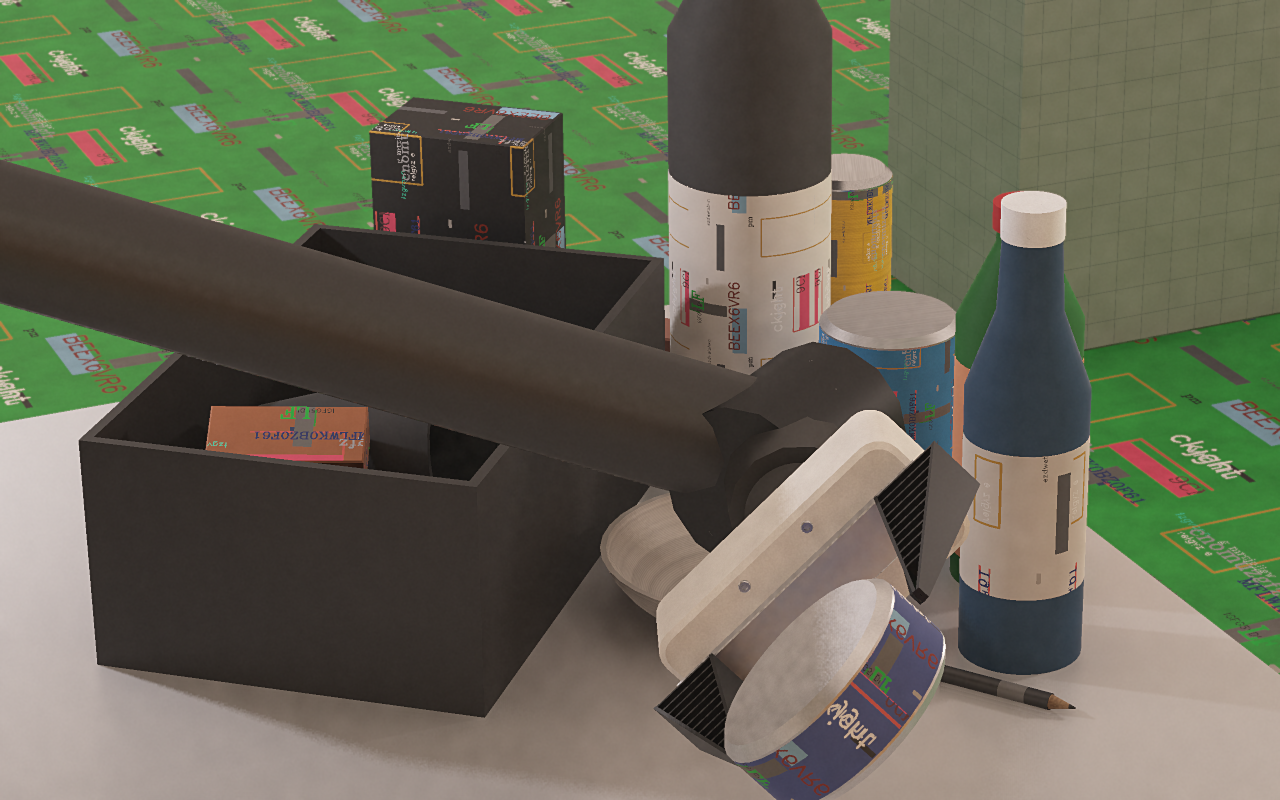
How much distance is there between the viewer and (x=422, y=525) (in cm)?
163.8

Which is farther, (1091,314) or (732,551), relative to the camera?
(1091,314)

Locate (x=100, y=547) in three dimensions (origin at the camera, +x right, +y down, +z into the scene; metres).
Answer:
(-0.259, 0.071, 1.696)

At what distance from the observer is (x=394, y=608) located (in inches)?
65.36

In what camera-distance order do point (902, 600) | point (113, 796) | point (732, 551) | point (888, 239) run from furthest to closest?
point (888, 239) → point (113, 796) → point (732, 551) → point (902, 600)

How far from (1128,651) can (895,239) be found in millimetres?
2463

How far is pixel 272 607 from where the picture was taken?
1.680 m

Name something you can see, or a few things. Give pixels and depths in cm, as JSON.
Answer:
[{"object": "pen", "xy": [1003, 689], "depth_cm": 167.5}]

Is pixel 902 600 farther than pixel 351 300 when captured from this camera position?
No

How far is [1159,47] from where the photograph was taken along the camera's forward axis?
3865 mm

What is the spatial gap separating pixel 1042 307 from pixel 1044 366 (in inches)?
1.09

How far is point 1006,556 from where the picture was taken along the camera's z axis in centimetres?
167.8

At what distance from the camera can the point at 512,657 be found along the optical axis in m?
1.701

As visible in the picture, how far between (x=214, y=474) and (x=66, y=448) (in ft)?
1.057

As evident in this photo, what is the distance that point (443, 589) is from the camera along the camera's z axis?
1.648 meters

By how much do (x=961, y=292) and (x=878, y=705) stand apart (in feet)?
9.247

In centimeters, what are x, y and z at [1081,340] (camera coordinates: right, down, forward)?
(21.7, -2.9, 174.1)

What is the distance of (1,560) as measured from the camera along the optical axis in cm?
183.2
